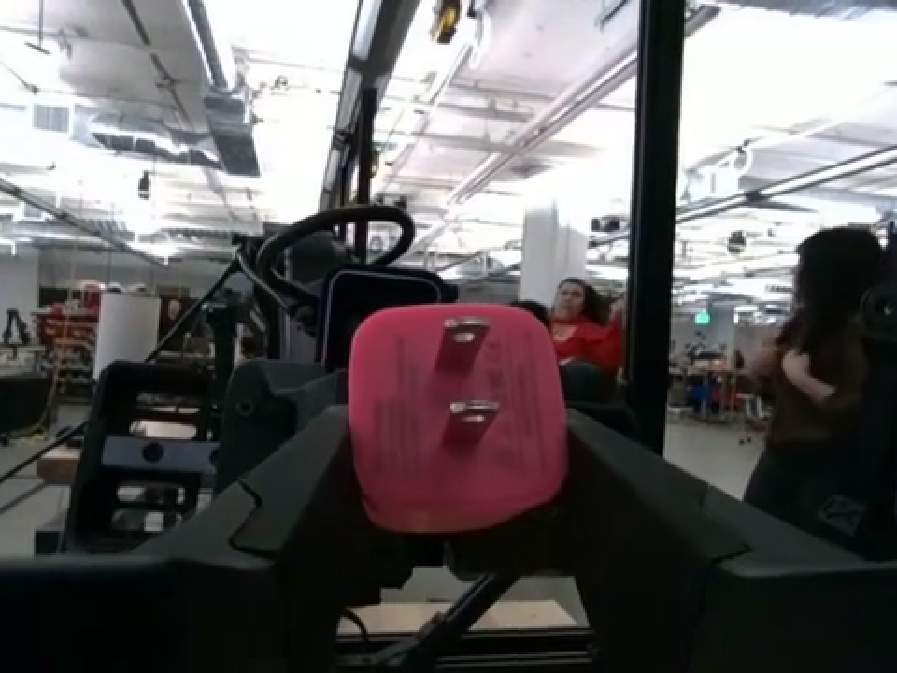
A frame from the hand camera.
The straight-line distance between the gripper tips and the pink charger block seen at [458, 432] is 1.3 centimetres.
